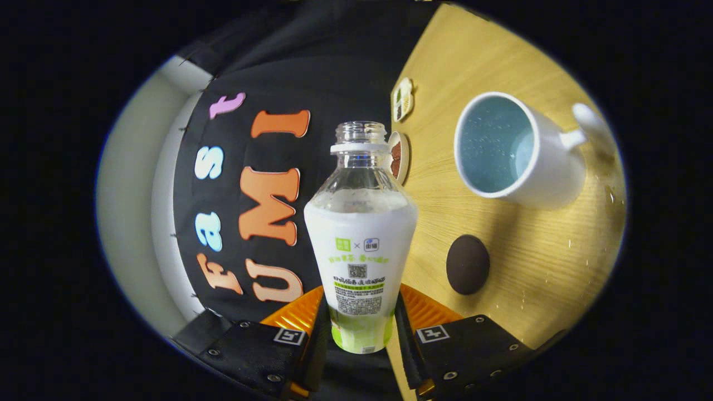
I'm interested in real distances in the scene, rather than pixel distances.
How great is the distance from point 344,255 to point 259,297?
0.967 metres

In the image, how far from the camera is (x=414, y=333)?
69 millimetres

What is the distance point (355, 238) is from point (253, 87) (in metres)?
1.186

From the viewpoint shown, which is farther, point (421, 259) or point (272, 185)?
point (272, 185)

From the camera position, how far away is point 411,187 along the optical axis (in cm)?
45.3

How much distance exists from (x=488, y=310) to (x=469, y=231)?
0.142m

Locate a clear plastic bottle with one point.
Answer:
(361, 245)

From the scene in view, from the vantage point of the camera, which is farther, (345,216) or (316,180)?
(316,180)

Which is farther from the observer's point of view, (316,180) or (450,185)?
(316,180)

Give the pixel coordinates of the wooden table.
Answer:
(535, 267)

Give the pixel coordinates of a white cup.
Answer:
(518,153)

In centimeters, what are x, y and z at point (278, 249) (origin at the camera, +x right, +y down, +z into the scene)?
(-35.9, 20.6, 71.1)

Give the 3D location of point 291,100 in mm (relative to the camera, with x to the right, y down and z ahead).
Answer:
(-341, -598, 694)

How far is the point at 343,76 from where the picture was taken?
27.46 inches

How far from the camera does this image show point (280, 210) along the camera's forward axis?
0.701 m

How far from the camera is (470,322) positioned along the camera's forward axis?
6.2 centimetres

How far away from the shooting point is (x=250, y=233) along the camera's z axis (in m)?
0.698

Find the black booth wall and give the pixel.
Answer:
(312,72)

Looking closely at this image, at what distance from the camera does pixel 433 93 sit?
0.326 m

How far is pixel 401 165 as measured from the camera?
1.553ft

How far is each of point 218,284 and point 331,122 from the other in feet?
3.851

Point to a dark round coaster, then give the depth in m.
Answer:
(468,264), 0.231 m
